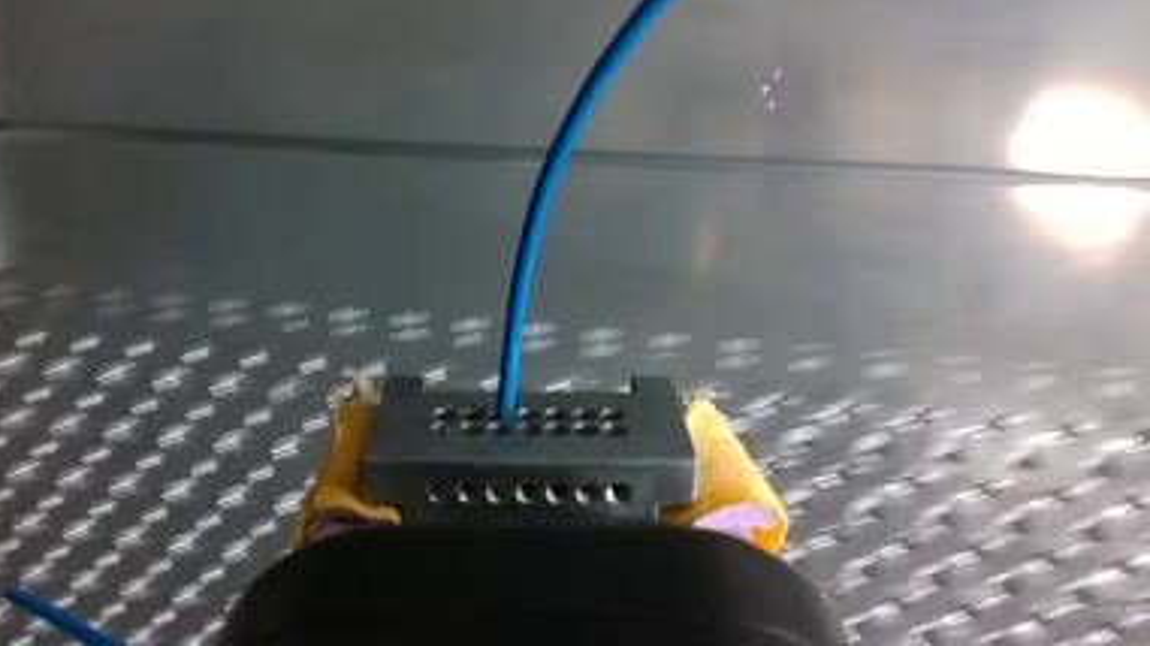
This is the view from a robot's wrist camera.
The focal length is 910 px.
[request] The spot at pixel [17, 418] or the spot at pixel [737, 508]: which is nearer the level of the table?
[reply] the spot at pixel [17, 418]
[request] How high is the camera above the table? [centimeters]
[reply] 26.1 centimeters
